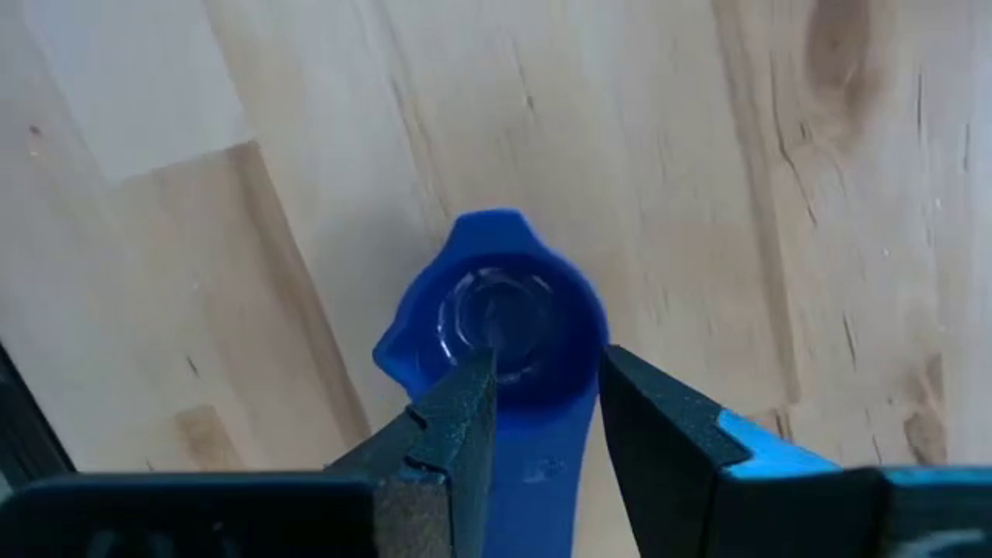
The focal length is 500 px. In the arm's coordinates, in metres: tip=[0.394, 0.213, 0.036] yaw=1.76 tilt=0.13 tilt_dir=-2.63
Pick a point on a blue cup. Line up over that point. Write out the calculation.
Blue cup: pixel (501, 299)
Going straight down, the gripper lands at: (550, 327)
Gap right in the picture ≈ -0.013 m
Gap up in the picture ≈ 0.007 m
Picture right, in the arm's axes = (cos(yaw), sin(yaw)) = (cos(1.76), sin(1.76)) = (-0.188, 0.982)
Picture up, in the arm's axes = (-sin(yaw), cos(yaw)) = (-0.982, -0.188)
Move = gap right × picture right + gap up × picture up = -0.013 × (-0.188, 0.982) + 0.007 × (-0.982, -0.188) = (-0.004, -0.014) m
Goal = tip + move = (0.394, 0.213) + (-0.004, -0.014) = (0.390, 0.199) m
Length of the move = √((-0.004)² + (-0.014)²) = 0.015 m
Lined up to begin with (within 0.02 m)? 0.015 < 0.02, so yes
